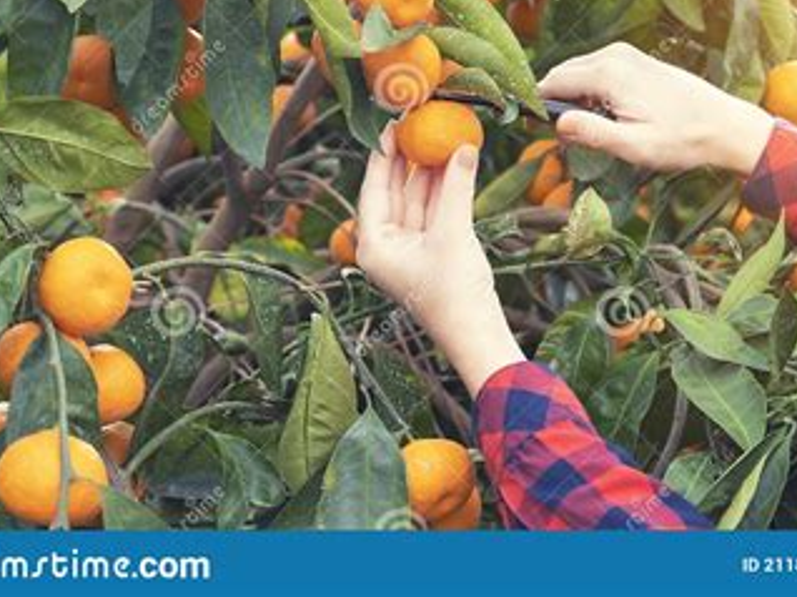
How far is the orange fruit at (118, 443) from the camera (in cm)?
117.4
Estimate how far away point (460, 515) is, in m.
1.111
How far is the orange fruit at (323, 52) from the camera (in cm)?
115.5
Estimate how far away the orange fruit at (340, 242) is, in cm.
148.7
